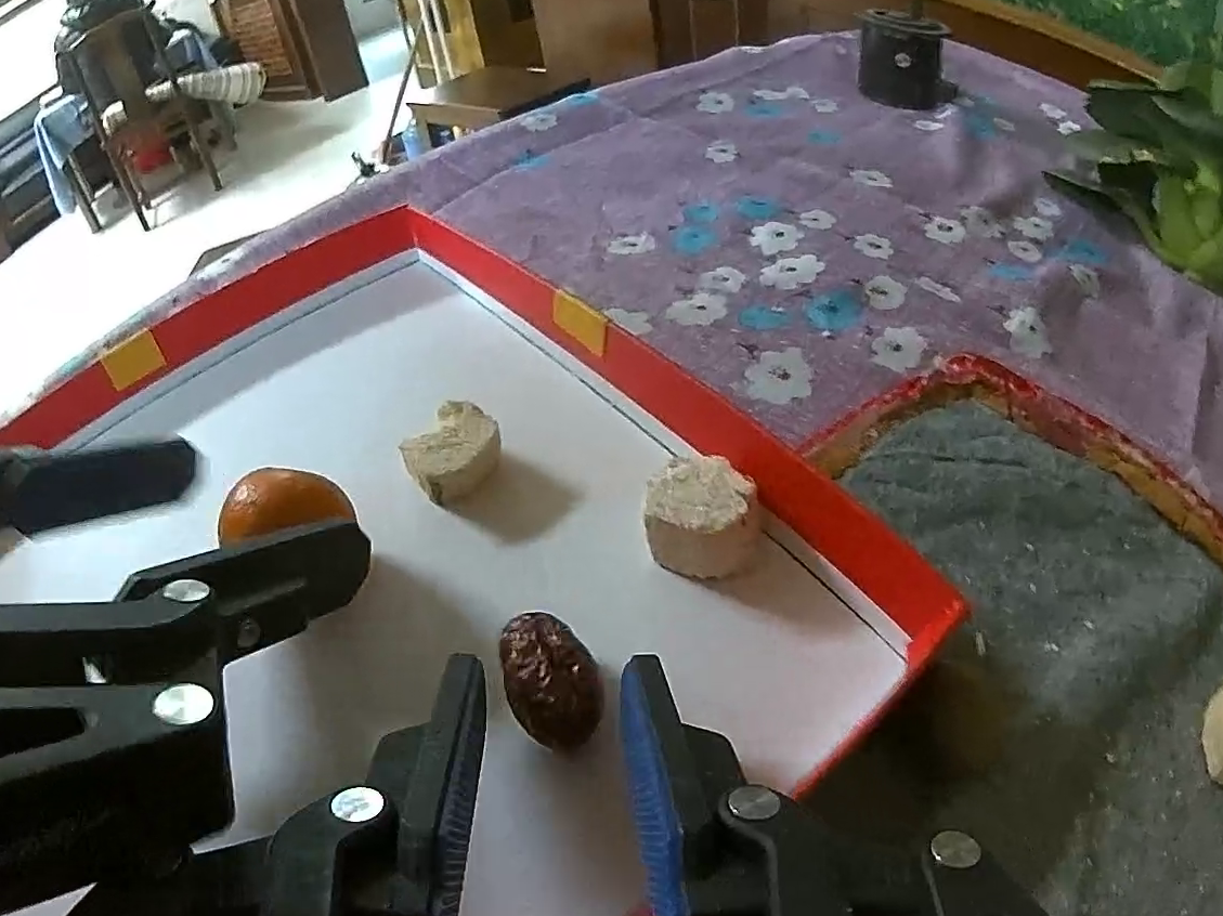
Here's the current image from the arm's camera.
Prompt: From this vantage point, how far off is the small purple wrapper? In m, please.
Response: No small purple wrapper in this image.

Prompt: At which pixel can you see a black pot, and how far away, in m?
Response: 901,56, 0.313 m

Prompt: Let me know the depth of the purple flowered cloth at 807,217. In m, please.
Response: 0.261 m.

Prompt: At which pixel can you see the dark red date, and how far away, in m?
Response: 549,679, 0.126 m

